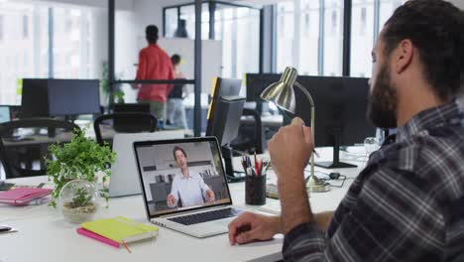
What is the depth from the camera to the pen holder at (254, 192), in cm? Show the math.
Edges: (255, 175), (255, 205)
Physical span parallel to the image plane: about 10.8 cm
Span in the image = 205 - 175 = 30 px
Focal length: about 530 px
Distance = focal length * physical span / span in the image = 530 * 10.8 / 30 = 190.8 cm
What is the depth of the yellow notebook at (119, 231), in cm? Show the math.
Edges: (81, 224), (158, 231)
Physical span parallel to the image plane: about 21.3 cm
Span in the image = sqrt((158 - 81)^2 + (231 - 224)^2) = 77 px
Distance = focal length * physical span / span in the image = 530 * 21.3 / 77 = 146.6 cm
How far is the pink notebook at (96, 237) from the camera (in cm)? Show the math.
Edges: (76, 229), (121, 246)
Physical span parallel to the image plane: about 12.7 cm
Span in the image = sqrt((121 - 76)^2 + (246 - 229)^2) = 48 px
Distance = focal length * physical span / span in the image = 530 * 12.7 / 48 = 140.2 cm
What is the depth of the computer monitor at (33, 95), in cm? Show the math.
Edges: (34, 78), (34, 117)
Physical span parallel to the image plane: about 31.8 cm
Span in the image = 117 - 78 = 39 px
Distance = focal length * physical span / span in the image = 530 * 31.8 / 39 = 432.2 cm
